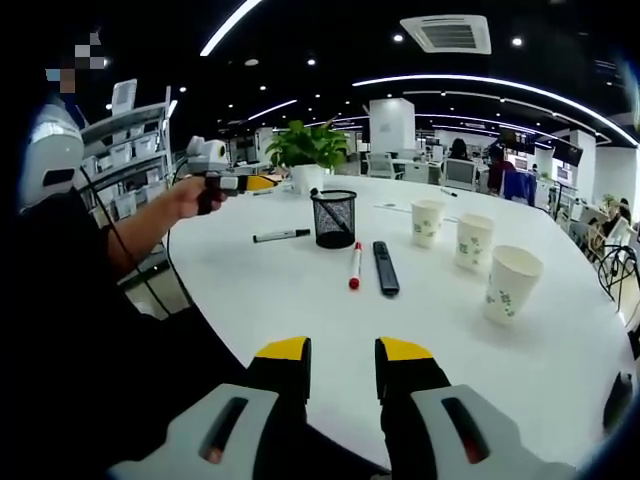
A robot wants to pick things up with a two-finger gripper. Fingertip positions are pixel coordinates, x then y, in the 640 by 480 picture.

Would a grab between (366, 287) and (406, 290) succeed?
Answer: No

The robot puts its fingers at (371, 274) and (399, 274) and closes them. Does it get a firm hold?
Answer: Yes

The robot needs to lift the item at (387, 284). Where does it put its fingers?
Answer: [[369, 266], [397, 265]]

